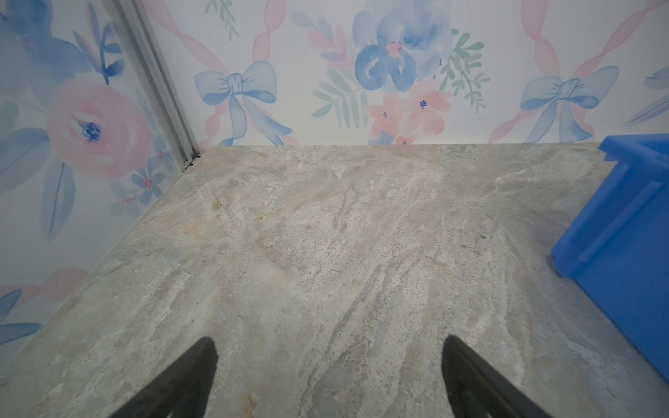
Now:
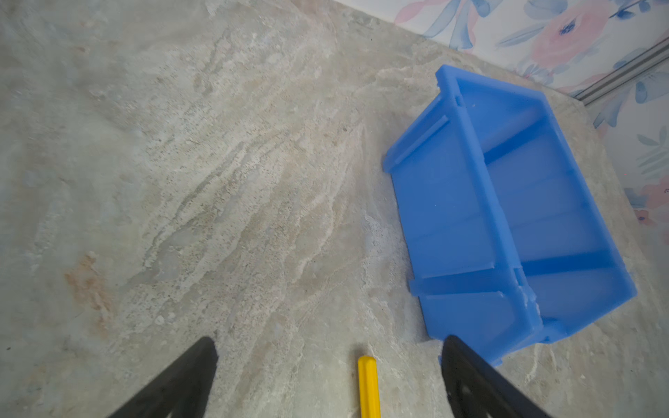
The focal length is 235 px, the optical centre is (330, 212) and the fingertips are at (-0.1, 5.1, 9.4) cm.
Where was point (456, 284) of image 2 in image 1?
out of view
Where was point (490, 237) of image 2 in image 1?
out of view
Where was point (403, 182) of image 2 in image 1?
[604, 285]
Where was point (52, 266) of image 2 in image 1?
[221, 410]
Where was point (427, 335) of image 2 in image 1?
out of view
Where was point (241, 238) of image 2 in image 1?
[401, 378]
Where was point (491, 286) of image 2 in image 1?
out of view
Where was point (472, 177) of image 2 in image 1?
out of view
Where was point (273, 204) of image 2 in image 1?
[428, 331]
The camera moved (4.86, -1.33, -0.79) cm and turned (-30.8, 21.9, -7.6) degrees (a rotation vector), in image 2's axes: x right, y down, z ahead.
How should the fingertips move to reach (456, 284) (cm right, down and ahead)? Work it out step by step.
Same point in image 1: out of view, so can't triangulate
Estimated depth ≈ 19.3 cm
Right of the camera ≈ 10.4 cm
Down from the camera ≈ 5.5 cm
Offset = (right, down, depth) - fingertips = (10.4, 5.5, 19.3) - (-0.1, 5.1, 9.4) = (10.5, 0.4, 9.9) cm
Between the fingers? no
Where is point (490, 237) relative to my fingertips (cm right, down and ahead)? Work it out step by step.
Same point in image 1: out of view, so can't triangulate
Estimated depth ≈ 16.7 cm
Right of the camera ≈ 11.5 cm
Down from the camera ≈ 1.7 cm
Offset = (right, down, depth) - fingertips = (11.5, 1.7, 16.7) - (-0.1, 5.1, 9.4) = (11.6, -3.4, 7.3) cm
Between the fingers? no
